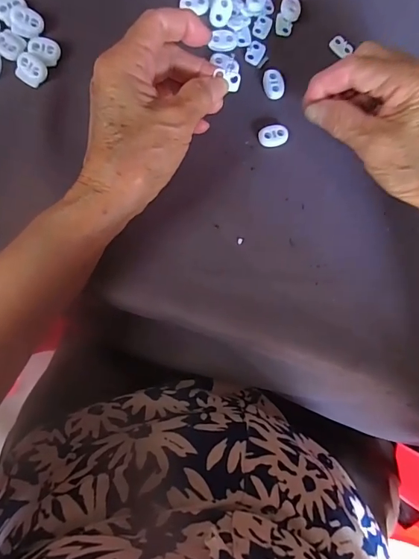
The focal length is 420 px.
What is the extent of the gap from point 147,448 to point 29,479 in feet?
0.325

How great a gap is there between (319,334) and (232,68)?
0.208 meters

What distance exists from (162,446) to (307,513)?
10.4cm

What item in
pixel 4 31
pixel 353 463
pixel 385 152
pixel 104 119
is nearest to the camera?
pixel 104 119

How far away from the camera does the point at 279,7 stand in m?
0.328

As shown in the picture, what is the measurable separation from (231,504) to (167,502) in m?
0.040

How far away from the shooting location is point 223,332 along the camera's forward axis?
12.13 inches

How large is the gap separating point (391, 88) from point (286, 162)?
0.087 meters

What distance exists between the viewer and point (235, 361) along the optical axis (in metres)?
0.346

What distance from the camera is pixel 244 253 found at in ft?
0.999

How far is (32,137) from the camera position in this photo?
0.986 feet

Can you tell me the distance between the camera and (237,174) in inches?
12.32

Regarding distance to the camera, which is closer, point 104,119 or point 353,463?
point 104,119

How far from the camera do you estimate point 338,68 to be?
274 mm

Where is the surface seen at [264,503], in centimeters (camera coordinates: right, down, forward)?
(3.4, 13.9, 26.1)

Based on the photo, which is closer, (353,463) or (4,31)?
(4,31)

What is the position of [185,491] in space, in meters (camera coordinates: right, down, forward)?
(-0.015, 0.134, 0.266)

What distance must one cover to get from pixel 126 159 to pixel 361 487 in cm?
33.9

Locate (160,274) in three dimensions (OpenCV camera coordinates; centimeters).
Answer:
(-3.4, -0.3, 29.6)

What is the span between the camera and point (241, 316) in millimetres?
304

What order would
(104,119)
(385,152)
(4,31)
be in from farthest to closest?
(4,31)
(385,152)
(104,119)

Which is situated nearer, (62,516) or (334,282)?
(62,516)

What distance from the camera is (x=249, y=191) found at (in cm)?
31.2
